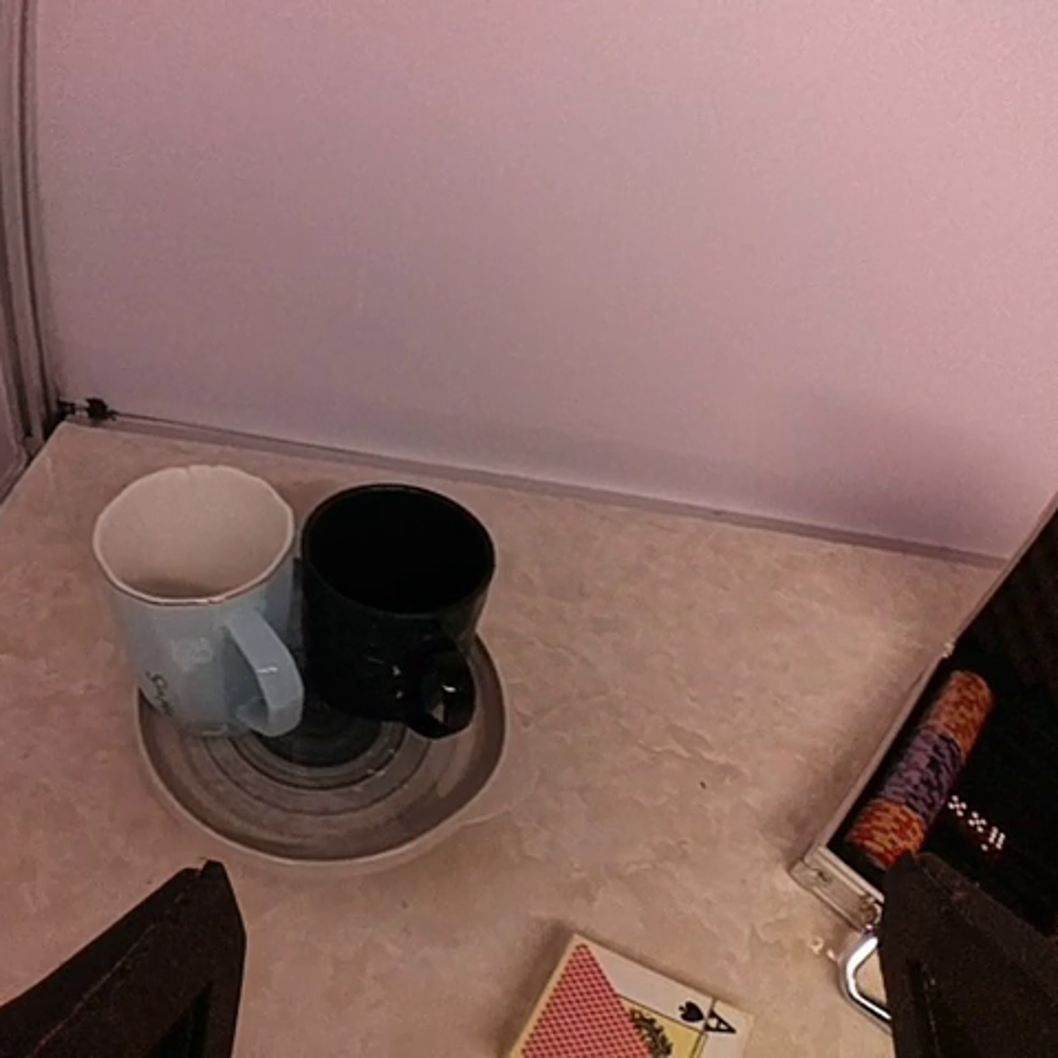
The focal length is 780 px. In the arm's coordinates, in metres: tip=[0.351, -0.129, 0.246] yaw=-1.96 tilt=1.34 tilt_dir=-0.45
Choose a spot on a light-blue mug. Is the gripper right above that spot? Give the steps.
Light-blue mug: at (195, 541)
Going straight down, the gripper lands: below the picture
Error right in the picture ≈ -0.125 m
Error up in the picture ≈ 0.205 m
Picture right, in the arm's axes = (cos(yaw), sin(yaw)) = (cos(-1.96), sin(-1.96)) = (-0.379, -0.925)
Picture up, in the arm's axes = (-sin(yaw), cos(yaw)) = (0.925, -0.379)
Move = error right × picture right + error up × picture up = -0.125 × (-0.379, -0.925) + 0.205 × (0.925, -0.379) = (0.237, 0.038) m
Goal = tip + move = (0.351, -0.129) + (0.237, 0.038) = (0.588, -0.091) m
Distance to move = √(0.237² + 0.038²) = 0.240 m
Lined up (within 0.02 m)? 0.240 ≥ 0.02, so no
